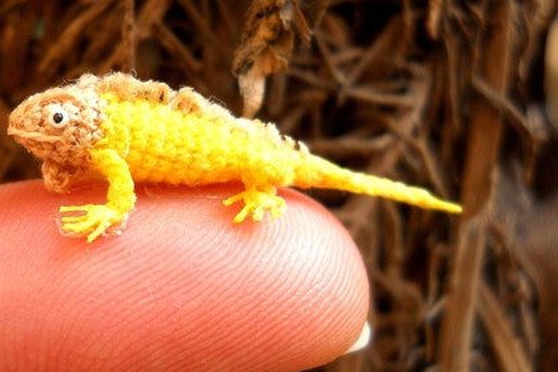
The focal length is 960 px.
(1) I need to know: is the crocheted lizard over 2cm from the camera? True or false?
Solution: True.
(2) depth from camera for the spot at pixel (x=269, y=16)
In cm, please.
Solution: 5cm.
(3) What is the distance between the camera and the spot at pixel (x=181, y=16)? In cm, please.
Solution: 6cm.
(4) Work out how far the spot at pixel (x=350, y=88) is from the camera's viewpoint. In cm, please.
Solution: 6cm.
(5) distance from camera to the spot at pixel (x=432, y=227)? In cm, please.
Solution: 7cm.
